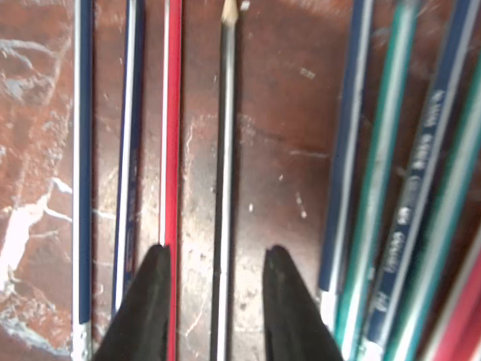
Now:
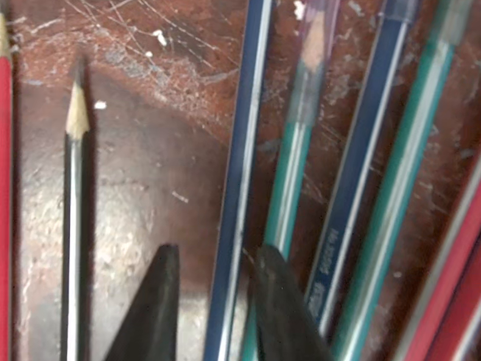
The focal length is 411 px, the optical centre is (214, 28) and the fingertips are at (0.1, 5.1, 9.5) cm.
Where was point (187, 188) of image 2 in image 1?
[313, 66]
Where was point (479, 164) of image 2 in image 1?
out of view
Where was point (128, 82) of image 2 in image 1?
out of view
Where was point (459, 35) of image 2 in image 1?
out of view
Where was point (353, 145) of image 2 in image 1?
[452, 28]
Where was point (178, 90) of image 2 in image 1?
out of view
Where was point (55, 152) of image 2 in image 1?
[212, 40]
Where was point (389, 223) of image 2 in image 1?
out of view
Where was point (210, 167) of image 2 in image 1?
[332, 49]
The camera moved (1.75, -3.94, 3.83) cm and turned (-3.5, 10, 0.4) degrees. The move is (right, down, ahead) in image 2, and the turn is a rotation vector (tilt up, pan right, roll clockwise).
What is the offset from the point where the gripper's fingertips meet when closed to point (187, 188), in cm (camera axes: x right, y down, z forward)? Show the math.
In image 1: (313, 66)
Lens distortion: small
With the camera's turn undone = (313, 66) rotated by (3.5, -10, -0.4) degrees = (239, 40)
Parallax in y = 40 - 188 = -148 px
Pixels from centre = 40 - 28 = 12 px
Depth = (focal length * move down - pixels from centre * move ahead) / parallax = (411 * (-3.94) - 12 * 3.83) / (-148) = (-1619.34 - 45.96) / (-148) = -1665.3 / (-148) = 11.3 cm
Right of the camera ≈ -0.8 cm
Down from the camera ≈ 4.1 cm
From the fingertips = (right, down, depth) - fingertips = (-0.8, 4.1, 11.3) - (0.1, 5.1, 9.5) = (-0.9, -1.0, 1.8) cm
Would closing now pinch that exact spot? no
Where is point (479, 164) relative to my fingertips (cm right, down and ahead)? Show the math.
In image 1: out of view, so can't triangulate
Estimated depth ≈ 10.7 cm
Right of the camera ≈ 6.9 cm
Down from the camera ≈ 3.3 cm
From the fingertips = (right, down, depth) - fingertips = (6.9, 3.3, 10.7) - (0.1, 5.1, 9.5) = (6.8, -1.8, 1.2) cm
Would closing now pinch that exact spot? no
